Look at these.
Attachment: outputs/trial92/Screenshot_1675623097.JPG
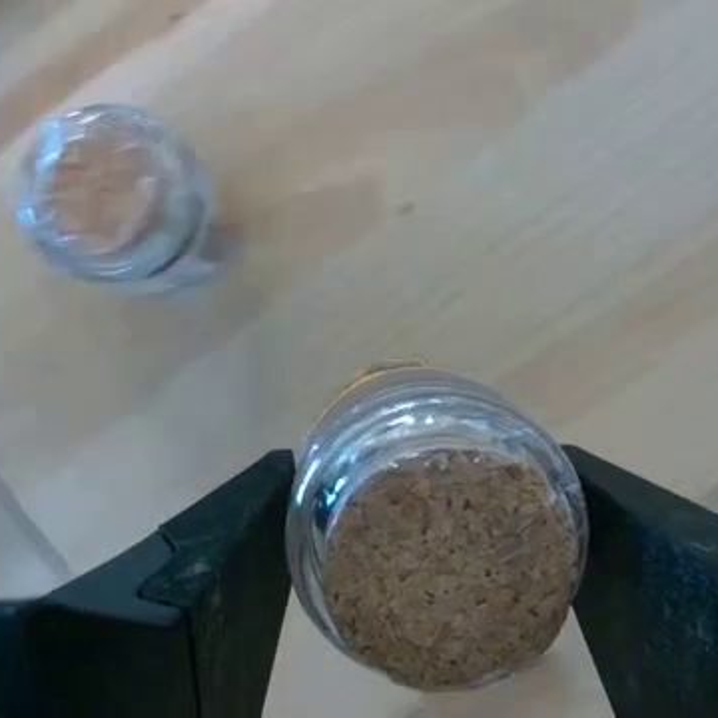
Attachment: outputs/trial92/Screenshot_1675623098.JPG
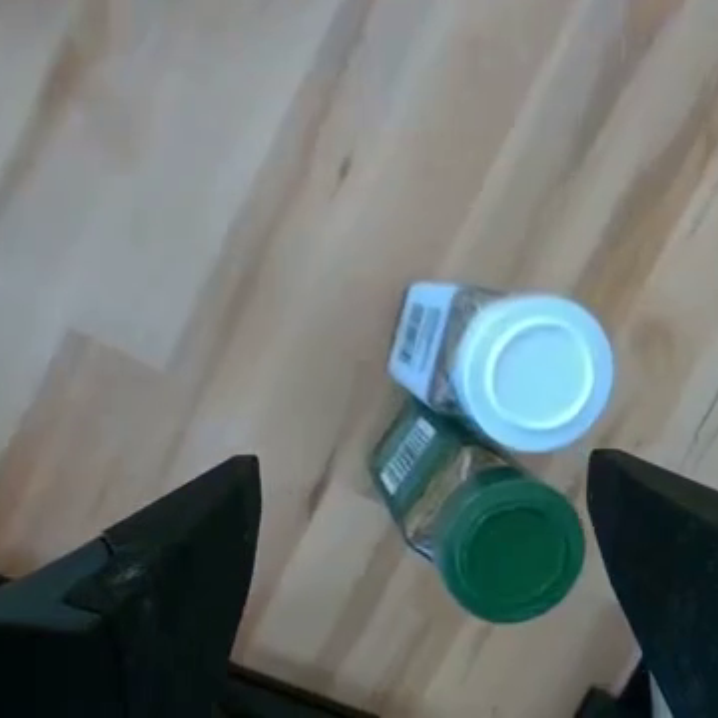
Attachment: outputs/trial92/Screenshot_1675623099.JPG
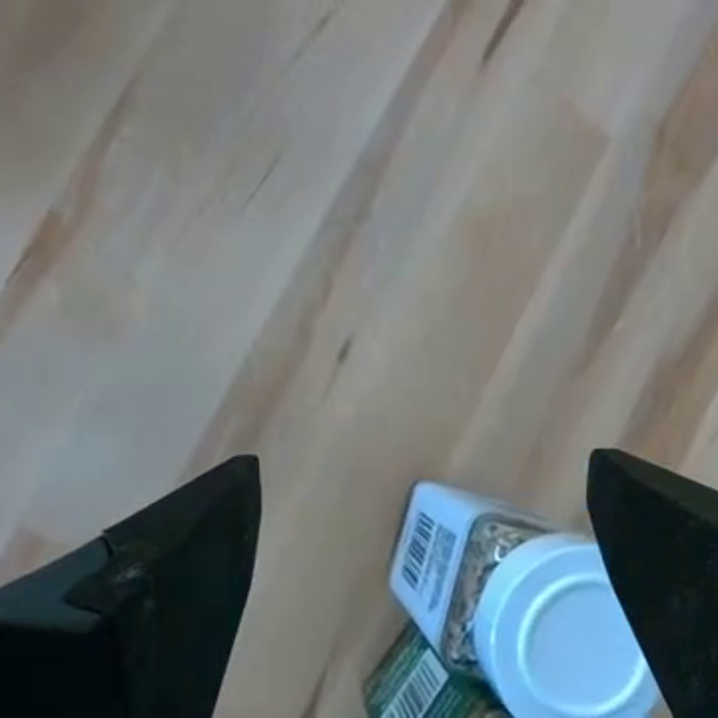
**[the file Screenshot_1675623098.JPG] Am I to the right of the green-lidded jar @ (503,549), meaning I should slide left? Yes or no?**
No.

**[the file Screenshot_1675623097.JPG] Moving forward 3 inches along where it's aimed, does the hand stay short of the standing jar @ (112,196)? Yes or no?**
No.

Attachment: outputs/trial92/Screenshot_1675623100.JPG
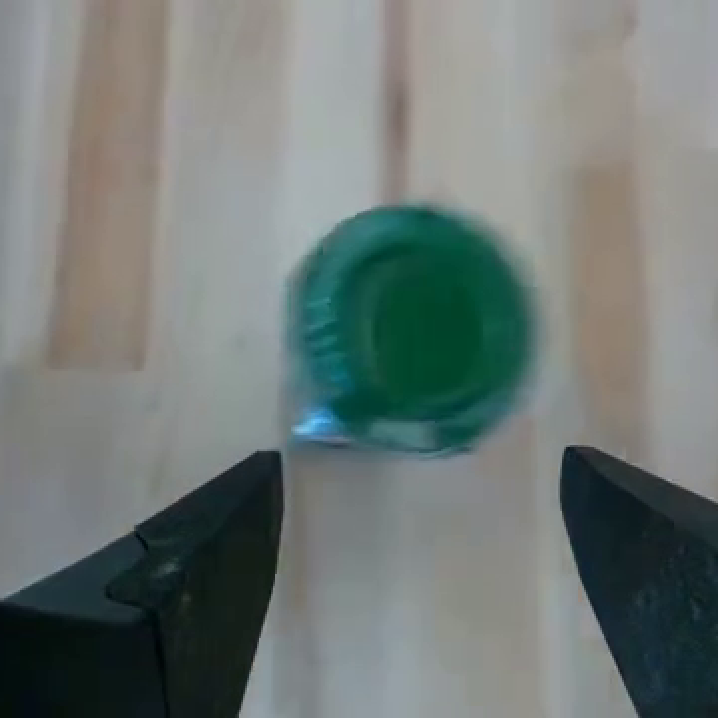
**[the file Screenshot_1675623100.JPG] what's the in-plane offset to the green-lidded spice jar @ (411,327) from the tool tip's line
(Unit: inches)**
Left 0.1 inches, then up 1.0 inches.

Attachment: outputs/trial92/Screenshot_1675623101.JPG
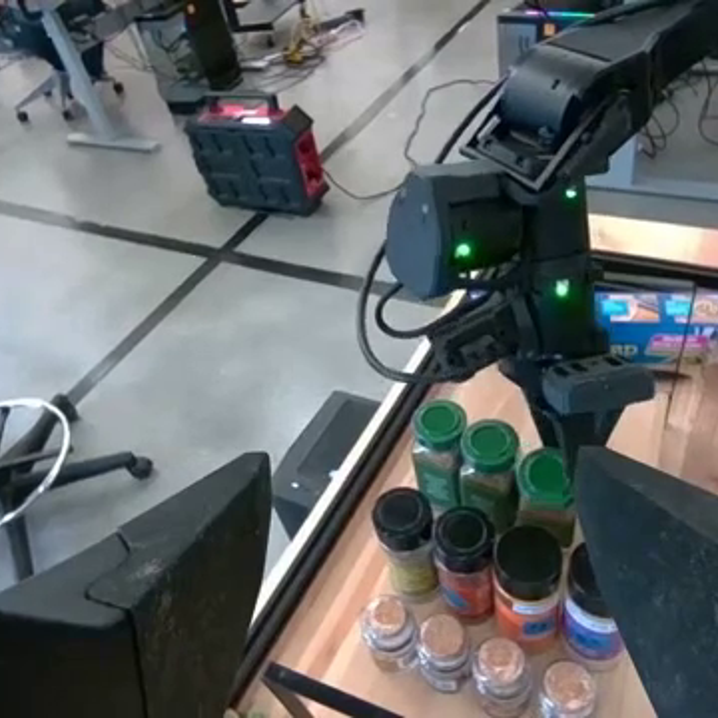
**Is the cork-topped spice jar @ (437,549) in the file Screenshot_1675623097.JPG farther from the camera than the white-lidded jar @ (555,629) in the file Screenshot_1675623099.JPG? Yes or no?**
No.

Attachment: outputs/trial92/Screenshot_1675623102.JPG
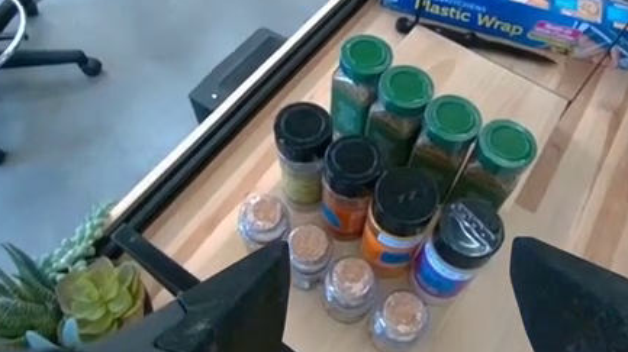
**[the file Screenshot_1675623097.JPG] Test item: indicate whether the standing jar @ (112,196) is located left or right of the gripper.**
Left.

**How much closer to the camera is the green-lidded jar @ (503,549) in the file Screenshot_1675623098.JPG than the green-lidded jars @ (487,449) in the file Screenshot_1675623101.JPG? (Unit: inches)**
11.9 inches.

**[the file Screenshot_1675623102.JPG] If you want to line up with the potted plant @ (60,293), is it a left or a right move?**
Left.

